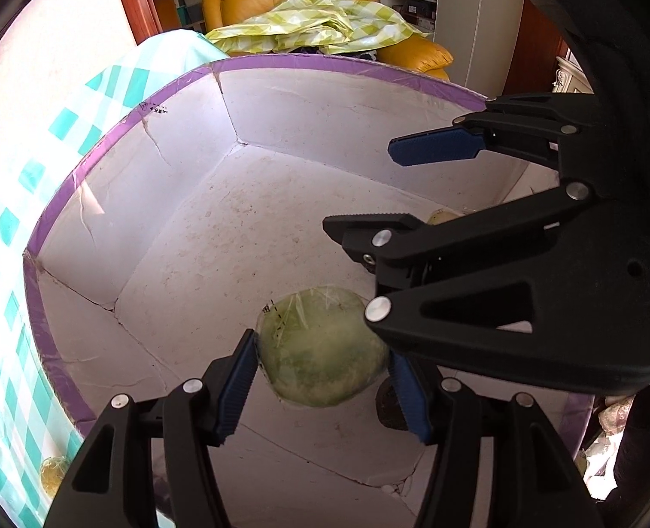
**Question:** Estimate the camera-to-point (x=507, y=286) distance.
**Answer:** Maybe 4.3 cm.

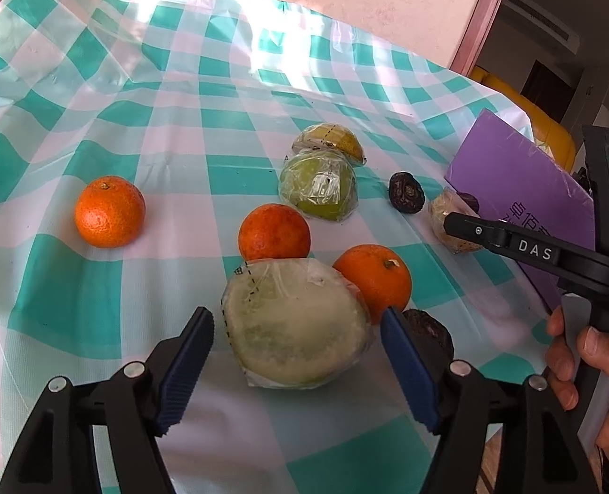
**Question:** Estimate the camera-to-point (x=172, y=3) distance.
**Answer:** Maybe 36.0 cm.

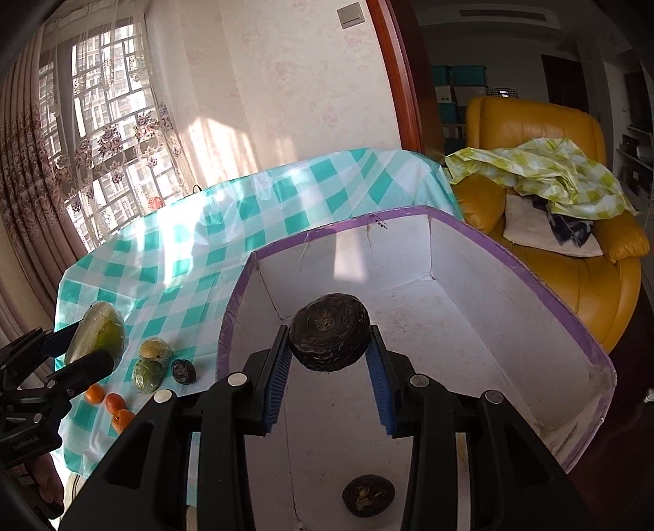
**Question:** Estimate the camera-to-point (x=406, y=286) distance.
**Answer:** Maybe 35.8 cm.

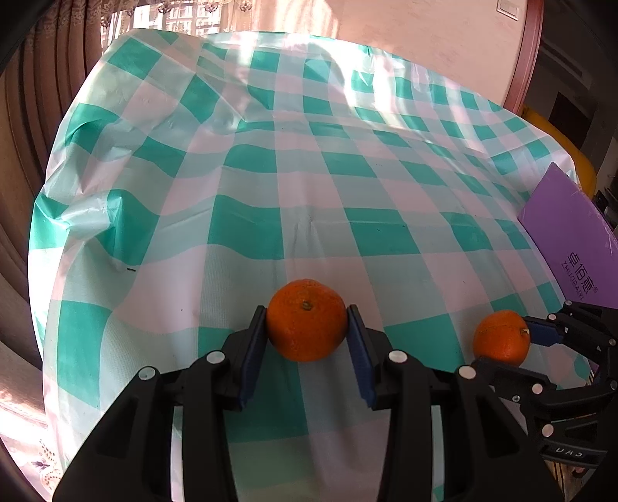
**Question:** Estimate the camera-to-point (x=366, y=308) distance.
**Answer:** Maybe 14.8 cm.

